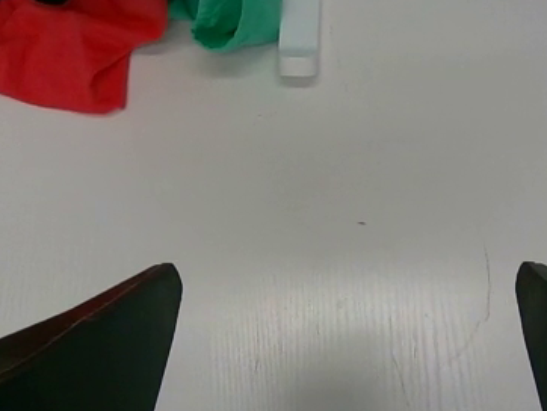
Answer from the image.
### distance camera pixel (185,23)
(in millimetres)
I'd estimate 471 millimetres.

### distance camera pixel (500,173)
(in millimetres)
I'd estimate 415 millimetres.

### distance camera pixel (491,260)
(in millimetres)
I'd estimate 401 millimetres.

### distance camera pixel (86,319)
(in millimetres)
I'd estimate 109 millimetres.

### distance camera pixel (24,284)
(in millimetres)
I'd estimate 435 millimetres.

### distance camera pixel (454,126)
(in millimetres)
I'd estimate 428 millimetres.

